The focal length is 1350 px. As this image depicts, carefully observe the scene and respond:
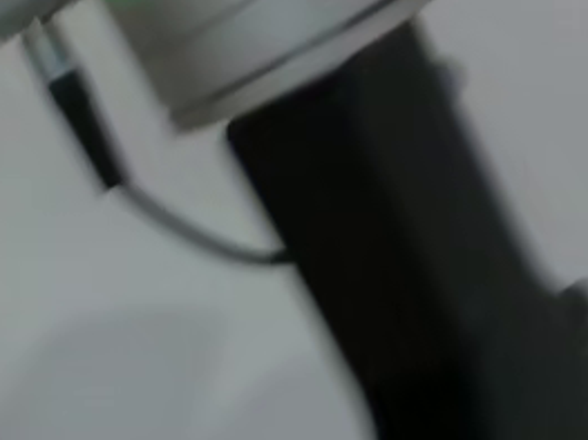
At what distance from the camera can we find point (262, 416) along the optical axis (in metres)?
0.454

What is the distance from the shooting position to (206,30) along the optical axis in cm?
24.8

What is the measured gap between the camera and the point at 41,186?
0.599 meters

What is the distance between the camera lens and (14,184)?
23.82 inches

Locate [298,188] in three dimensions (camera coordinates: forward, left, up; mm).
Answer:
(261, -1, 6)

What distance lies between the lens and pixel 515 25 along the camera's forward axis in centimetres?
59.3

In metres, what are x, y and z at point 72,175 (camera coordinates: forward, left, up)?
(0.598, 0.098, 0.020)

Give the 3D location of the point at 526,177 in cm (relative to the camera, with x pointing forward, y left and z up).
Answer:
(51.2, -8.7, 1.6)

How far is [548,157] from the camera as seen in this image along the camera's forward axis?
51.8 centimetres

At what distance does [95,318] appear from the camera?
1.698 feet

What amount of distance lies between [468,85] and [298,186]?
0.319 meters

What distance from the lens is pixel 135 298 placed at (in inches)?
20.48

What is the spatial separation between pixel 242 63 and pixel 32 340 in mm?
295

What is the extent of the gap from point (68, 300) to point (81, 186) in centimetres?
7.6

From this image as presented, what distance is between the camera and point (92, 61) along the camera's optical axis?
26.62 inches
